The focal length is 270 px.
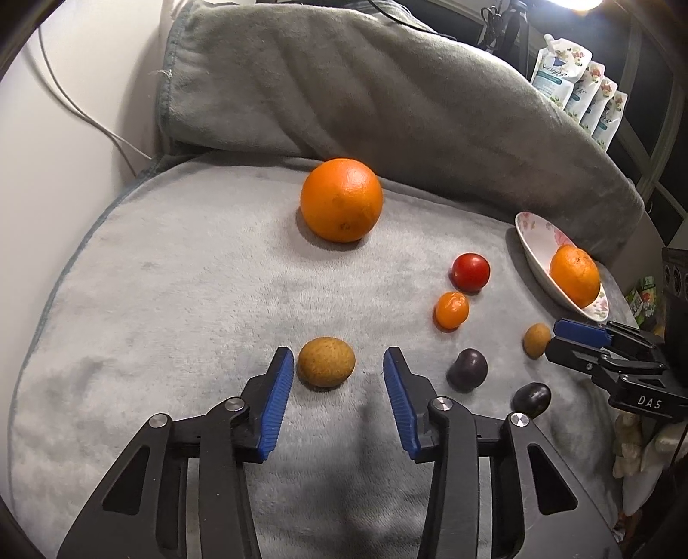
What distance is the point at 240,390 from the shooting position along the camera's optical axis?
0.118 m

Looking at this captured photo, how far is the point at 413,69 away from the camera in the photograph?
17.9cm

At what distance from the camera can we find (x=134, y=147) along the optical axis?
0.622 feet

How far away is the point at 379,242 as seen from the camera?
216mm

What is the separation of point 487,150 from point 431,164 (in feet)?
0.231

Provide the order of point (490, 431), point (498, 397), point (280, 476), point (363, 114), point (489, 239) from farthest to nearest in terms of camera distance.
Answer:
point (489, 239)
point (363, 114)
point (498, 397)
point (280, 476)
point (490, 431)

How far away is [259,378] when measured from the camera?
0.304 ft

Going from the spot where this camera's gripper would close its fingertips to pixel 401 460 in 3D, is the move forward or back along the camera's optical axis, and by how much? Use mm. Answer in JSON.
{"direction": "back", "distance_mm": 22}

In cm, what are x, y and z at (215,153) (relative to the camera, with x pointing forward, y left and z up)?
(24.3, 13.7, 14.7)

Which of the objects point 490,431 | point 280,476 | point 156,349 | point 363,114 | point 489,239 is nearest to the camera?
point 490,431

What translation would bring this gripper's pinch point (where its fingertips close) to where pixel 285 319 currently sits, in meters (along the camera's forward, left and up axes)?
(0.021, 0.031, 0.015)

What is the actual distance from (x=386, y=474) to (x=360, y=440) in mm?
23

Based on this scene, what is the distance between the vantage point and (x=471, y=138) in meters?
0.227

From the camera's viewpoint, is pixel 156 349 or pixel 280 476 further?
pixel 156 349

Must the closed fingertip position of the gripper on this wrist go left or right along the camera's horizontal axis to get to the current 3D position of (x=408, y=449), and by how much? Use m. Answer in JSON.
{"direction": "right", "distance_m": 0.021}

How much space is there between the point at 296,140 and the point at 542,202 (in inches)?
13.38

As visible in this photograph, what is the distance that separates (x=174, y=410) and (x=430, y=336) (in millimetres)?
157

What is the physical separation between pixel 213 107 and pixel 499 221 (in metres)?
0.373

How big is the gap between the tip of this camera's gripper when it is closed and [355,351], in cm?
2.0

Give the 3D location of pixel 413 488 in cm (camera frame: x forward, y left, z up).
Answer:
(9.8, -3.6, -10.0)

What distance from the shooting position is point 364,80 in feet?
0.638

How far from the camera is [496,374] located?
0.504 ft

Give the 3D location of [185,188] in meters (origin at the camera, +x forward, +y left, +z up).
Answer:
(0.212, 0.149, 0.095)

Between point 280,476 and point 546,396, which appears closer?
point 280,476

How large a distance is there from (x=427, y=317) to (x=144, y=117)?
13.45 inches

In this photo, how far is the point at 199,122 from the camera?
7.73 inches

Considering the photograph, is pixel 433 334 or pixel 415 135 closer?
pixel 433 334
